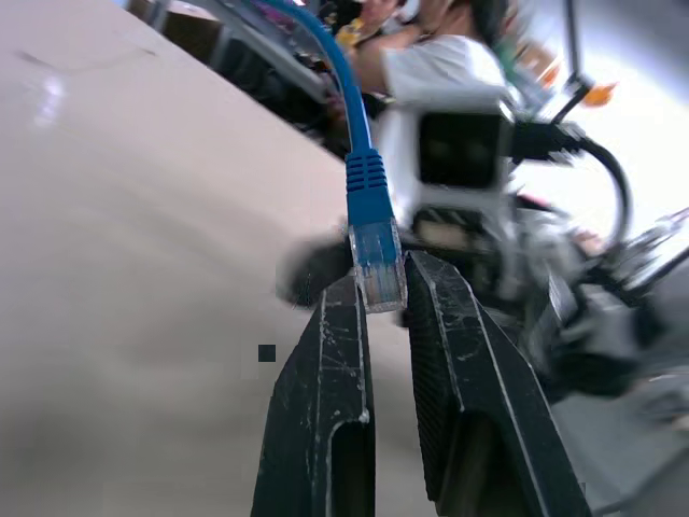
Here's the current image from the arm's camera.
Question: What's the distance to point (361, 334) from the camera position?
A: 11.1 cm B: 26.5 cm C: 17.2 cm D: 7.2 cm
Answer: D

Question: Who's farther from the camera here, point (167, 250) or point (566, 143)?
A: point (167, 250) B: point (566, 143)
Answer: A

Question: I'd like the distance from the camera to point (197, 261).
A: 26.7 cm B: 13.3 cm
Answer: A

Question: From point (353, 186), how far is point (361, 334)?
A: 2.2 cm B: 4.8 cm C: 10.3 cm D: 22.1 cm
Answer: B

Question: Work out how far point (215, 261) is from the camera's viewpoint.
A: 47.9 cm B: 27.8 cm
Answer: B

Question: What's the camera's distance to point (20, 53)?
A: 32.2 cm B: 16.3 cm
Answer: A

